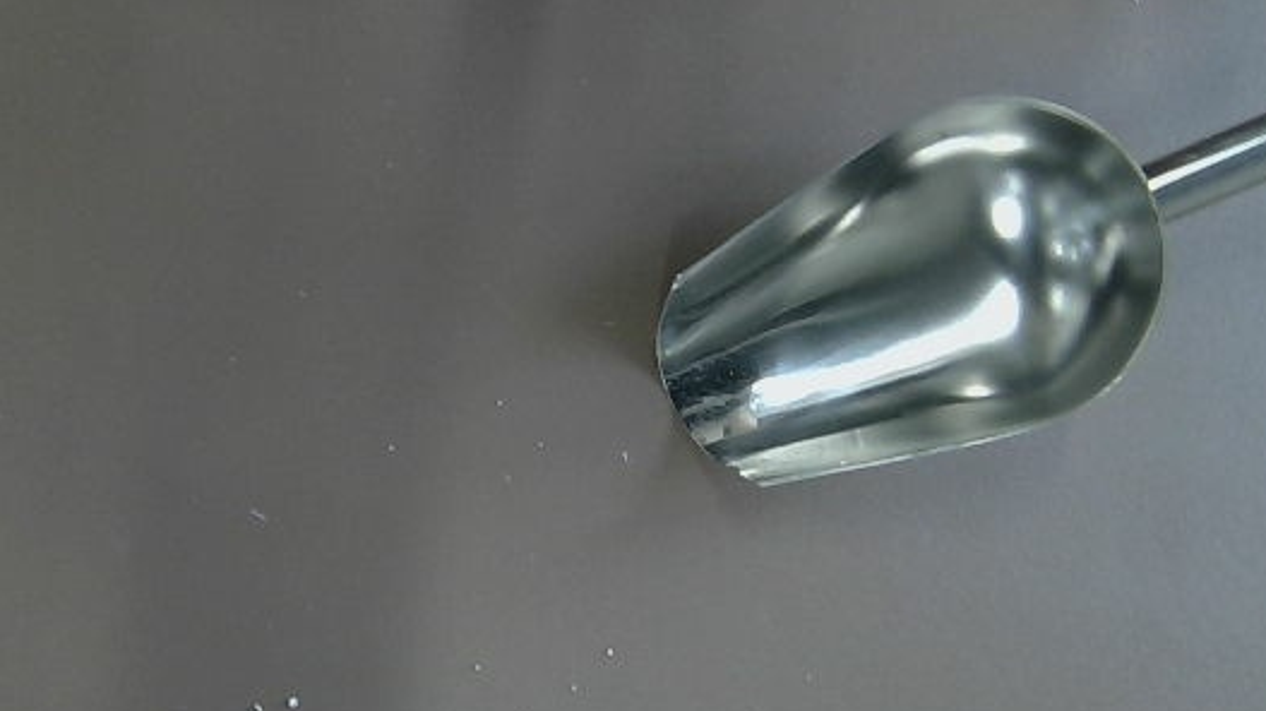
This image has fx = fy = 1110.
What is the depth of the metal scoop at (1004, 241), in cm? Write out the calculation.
Physical size ≈ 10.0 cm
Endpoints: (940, 113), (1085, 403)
Apparent size = √((1085 - 940)² + (403 - 113)²) = 324 px
Distance = focal length × physical size / apparent size = 1110 × 10.0 / 324 = 34.3 cm
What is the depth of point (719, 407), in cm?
35.3
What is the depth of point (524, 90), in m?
0.360
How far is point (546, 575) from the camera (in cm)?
36.1
